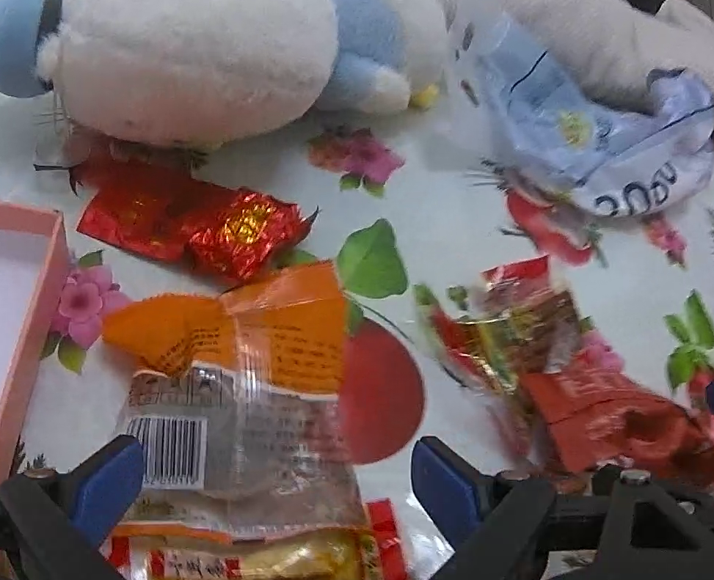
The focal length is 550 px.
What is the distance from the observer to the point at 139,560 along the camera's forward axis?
15.1 centimetres

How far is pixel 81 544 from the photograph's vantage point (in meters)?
0.066

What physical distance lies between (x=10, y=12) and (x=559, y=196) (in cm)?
33.9

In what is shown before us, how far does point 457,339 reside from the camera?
9.89 inches

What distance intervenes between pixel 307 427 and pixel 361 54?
0.618 ft

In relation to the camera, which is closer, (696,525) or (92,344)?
(696,525)

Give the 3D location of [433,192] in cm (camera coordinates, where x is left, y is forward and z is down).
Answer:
(-4.4, 30.9, -5.6)

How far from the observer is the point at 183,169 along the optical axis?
0.851ft

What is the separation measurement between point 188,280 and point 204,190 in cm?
5.1

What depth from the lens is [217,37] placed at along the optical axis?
19.9cm

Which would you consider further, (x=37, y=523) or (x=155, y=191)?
(x=155, y=191)

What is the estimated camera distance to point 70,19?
187 mm

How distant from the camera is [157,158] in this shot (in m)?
0.259

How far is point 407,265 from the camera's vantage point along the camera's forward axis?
271mm

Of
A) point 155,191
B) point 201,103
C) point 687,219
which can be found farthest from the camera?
point 687,219

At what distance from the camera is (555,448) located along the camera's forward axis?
221 millimetres

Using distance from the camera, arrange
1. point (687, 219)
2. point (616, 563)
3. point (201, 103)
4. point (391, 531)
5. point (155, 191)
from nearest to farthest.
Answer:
point (616, 563)
point (391, 531)
point (201, 103)
point (155, 191)
point (687, 219)

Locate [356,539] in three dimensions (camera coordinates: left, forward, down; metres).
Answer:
(-0.002, 0.181, 0.088)

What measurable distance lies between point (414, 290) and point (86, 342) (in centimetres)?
15.0

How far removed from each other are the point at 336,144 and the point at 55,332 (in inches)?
7.40

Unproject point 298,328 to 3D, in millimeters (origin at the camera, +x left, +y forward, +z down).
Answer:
(21, 194, 13)

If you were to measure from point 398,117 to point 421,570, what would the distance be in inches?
10.46

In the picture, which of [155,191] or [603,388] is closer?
[603,388]
